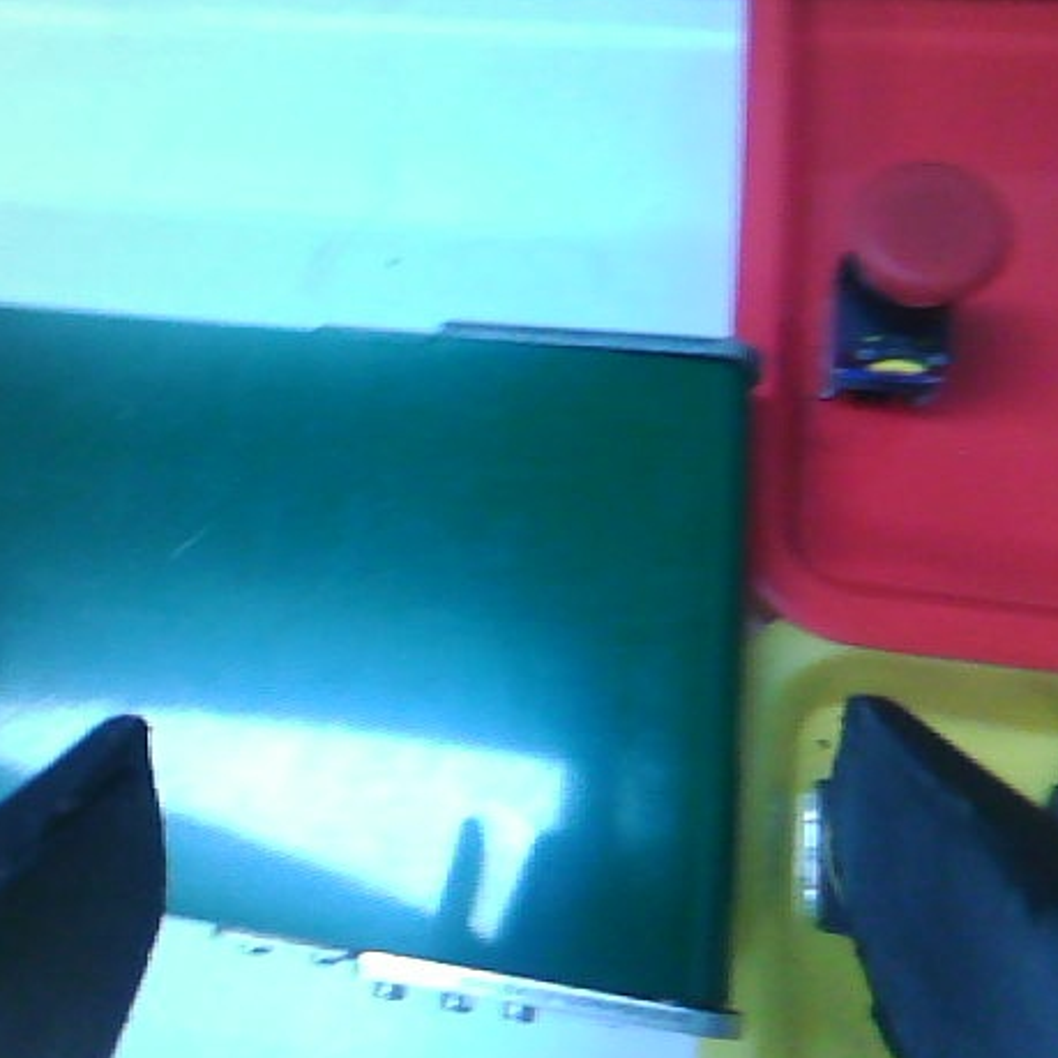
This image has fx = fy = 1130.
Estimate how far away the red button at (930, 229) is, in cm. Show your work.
Physical size ≈ 3.7 cm
Edges: (930, 164), (930, 305)
Apparent size = 305 - 164 = 141 px
Depth = focal length * physical size / apparent size = 1130 * 3.7 / 141 = 29.7 cm
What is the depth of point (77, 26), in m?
0.428
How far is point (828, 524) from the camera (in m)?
0.333
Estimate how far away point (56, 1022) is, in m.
0.089
